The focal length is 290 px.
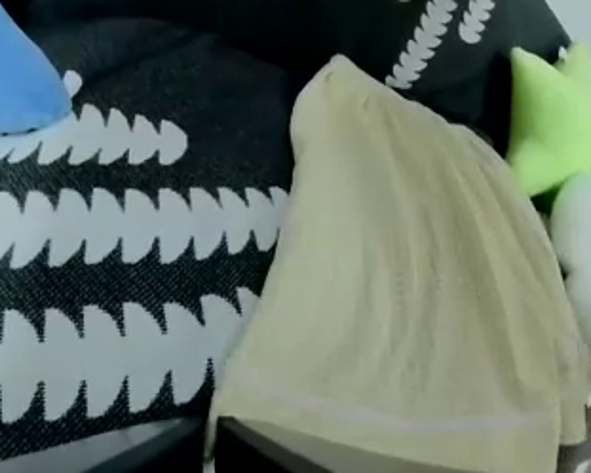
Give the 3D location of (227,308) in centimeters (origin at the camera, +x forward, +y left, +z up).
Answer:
(12.8, 3.1, -3.4)

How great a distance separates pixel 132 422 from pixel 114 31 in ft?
0.95

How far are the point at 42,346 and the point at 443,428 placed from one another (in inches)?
8.49

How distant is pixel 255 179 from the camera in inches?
7.24

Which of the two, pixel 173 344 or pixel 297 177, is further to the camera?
pixel 297 177

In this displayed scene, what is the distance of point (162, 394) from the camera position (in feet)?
0.31

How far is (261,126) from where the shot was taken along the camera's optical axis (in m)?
0.22

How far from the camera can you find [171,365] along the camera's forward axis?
0.10 m

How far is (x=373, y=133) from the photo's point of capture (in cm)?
26.6

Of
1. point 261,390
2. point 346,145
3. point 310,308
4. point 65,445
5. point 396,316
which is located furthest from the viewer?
point 346,145

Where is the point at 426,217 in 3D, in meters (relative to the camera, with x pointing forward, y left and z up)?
(0.231, -0.103, 0.016)

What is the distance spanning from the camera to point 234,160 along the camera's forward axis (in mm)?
185

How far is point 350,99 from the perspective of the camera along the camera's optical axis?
11.20 inches

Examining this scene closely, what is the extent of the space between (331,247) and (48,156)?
169 millimetres

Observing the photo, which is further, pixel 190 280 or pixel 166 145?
pixel 166 145

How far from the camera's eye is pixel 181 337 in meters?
0.11

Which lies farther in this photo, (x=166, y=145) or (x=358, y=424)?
(x=166, y=145)

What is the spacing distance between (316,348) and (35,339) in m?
0.13

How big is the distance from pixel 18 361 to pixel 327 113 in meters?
0.27

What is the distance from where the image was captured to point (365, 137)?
0.841 ft

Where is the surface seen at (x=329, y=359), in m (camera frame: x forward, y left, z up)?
(0.140, -0.019, -0.061)

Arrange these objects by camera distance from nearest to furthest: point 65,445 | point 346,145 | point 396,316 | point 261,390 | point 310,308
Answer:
1. point 65,445
2. point 261,390
3. point 310,308
4. point 396,316
5. point 346,145

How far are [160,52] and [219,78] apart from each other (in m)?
0.05
